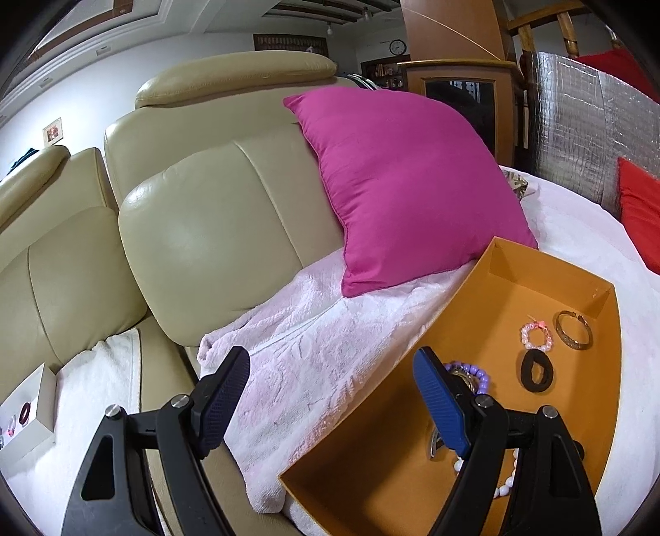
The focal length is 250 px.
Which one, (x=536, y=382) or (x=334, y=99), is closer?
(x=536, y=382)

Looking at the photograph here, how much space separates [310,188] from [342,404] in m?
0.287

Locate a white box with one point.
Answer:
(25, 417)

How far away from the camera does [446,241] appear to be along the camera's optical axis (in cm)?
28.9

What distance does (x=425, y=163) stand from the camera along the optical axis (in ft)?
0.933

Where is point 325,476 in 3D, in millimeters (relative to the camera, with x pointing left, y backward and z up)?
(3, -149, -144)

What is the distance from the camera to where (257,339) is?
0.945 feet

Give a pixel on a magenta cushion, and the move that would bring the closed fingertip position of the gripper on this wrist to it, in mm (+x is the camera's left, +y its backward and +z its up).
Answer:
[408, 186], offset (-95, -146, 151)

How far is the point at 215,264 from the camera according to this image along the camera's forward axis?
302 mm

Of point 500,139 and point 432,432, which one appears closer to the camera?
point 432,432

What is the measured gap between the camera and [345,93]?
31.2 cm

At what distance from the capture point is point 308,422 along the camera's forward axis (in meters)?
0.199

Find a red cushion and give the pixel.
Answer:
(639,215)

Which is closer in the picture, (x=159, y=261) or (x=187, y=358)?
(x=159, y=261)

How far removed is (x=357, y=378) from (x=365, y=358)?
26 mm

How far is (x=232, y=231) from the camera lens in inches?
12.18

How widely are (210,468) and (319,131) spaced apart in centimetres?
42.5

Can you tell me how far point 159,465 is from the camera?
15.5cm

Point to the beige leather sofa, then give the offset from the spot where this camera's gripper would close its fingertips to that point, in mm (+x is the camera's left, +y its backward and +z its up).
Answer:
(215,231), offset (149, -172, 103)

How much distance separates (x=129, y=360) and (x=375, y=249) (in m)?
0.383

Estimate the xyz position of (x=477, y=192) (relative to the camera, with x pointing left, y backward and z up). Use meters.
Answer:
(-0.209, -0.299, 0.129)
